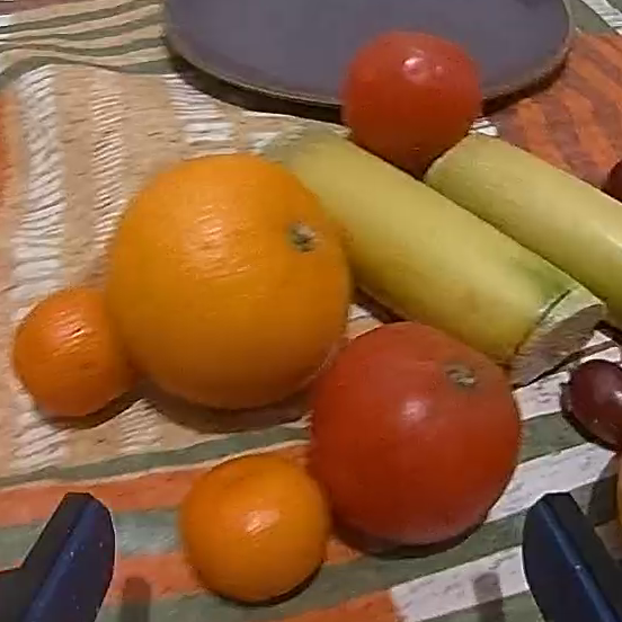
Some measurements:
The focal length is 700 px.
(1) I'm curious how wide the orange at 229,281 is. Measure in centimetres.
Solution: 6.1 centimetres
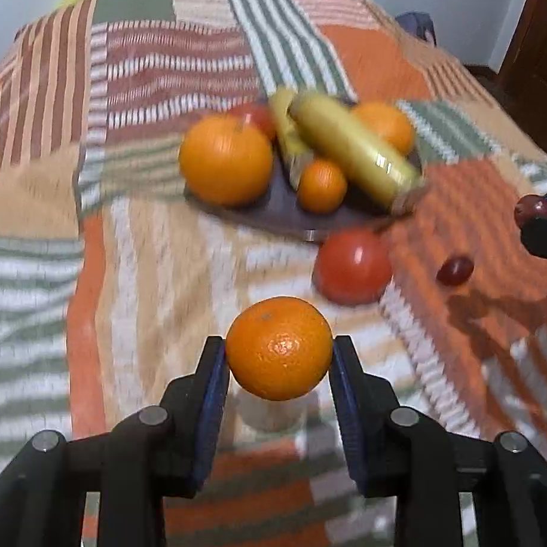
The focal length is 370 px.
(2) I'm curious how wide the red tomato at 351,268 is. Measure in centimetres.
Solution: 4.5 centimetres
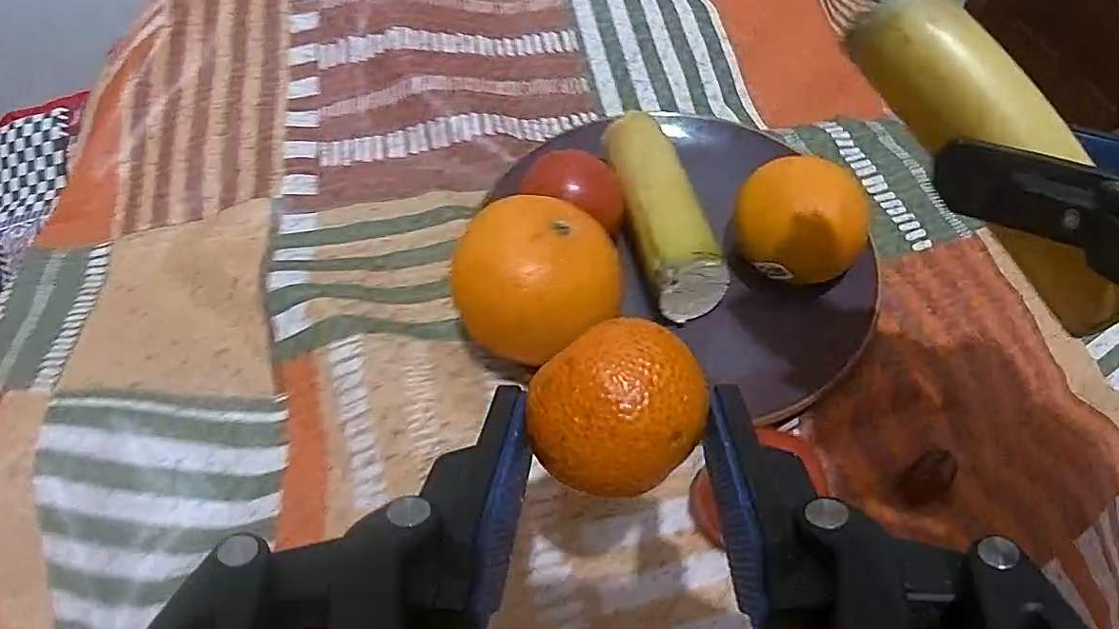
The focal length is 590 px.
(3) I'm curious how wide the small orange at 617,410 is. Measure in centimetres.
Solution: 3.6 centimetres
